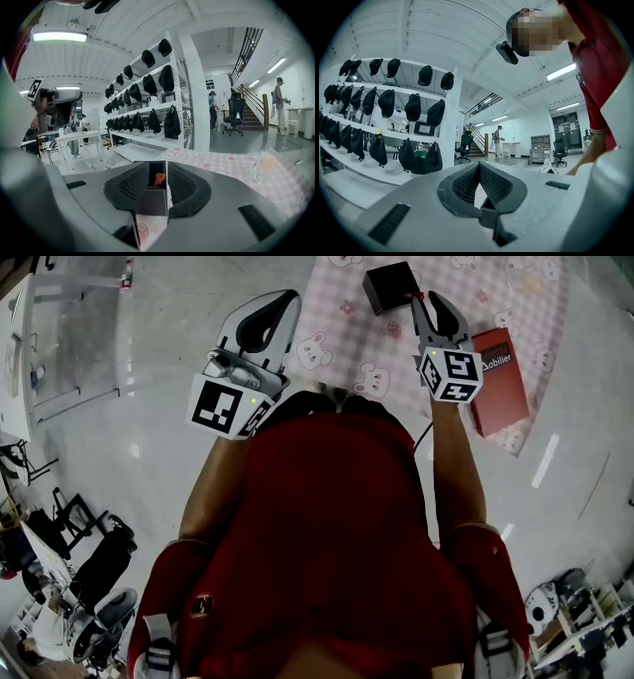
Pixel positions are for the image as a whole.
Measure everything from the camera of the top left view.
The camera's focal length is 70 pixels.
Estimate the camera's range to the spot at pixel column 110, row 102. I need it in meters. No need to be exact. 1.59 meters
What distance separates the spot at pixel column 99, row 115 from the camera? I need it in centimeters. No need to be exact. 416 centimeters
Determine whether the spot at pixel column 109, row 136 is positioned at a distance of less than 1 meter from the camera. no
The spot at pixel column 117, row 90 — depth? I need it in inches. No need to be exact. 74 inches
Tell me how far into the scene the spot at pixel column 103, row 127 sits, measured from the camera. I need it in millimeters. 4312 millimeters
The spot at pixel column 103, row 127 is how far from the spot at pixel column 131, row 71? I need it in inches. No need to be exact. 186 inches
